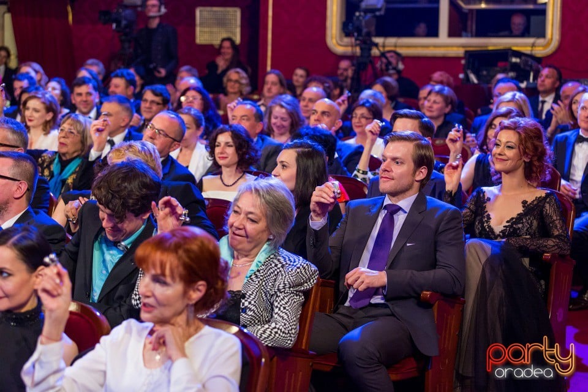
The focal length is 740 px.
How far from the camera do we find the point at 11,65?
35.9 feet

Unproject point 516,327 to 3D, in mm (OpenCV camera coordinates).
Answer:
(939, 554, 3111)

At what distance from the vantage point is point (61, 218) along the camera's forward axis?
13.0 ft

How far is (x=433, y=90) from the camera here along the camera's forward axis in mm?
6305

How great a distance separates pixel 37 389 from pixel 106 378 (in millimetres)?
173

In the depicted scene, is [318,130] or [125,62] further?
[125,62]

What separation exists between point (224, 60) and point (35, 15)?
3.13 meters

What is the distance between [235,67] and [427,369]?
7383mm

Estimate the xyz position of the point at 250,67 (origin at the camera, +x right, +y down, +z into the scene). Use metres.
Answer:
(-0.66, -1.96, 11.28)

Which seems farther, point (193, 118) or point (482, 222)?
point (193, 118)

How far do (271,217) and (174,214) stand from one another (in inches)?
14.0

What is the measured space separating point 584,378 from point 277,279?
1759 millimetres

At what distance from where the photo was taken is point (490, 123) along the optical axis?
4.83 meters

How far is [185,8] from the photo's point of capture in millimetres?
11258

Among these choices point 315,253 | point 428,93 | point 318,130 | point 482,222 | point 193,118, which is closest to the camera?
point 315,253

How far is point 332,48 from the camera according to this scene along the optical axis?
33.7ft

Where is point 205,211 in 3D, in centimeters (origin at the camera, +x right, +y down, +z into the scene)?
(-44, 8, 365)

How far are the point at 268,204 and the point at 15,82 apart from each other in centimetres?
580

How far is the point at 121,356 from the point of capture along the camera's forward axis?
6.43ft

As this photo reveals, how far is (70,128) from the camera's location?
16.5 ft

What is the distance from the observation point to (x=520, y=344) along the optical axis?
122 inches

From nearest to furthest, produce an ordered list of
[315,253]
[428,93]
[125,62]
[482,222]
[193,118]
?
[315,253] → [482,222] → [193,118] → [428,93] → [125,62]

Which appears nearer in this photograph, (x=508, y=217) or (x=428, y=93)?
(x=508, y=217)
